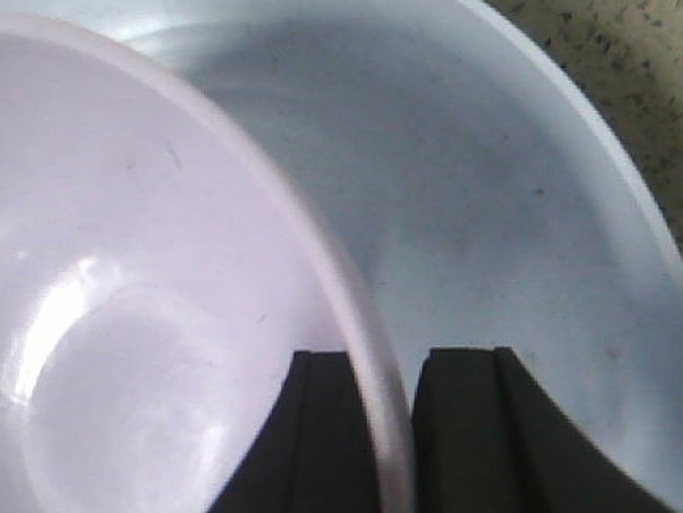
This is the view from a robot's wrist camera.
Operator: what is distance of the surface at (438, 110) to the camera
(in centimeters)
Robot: 16.4 cm.
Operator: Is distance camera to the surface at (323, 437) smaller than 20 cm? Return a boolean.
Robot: True
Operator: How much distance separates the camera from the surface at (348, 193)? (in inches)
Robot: 6.9 in.
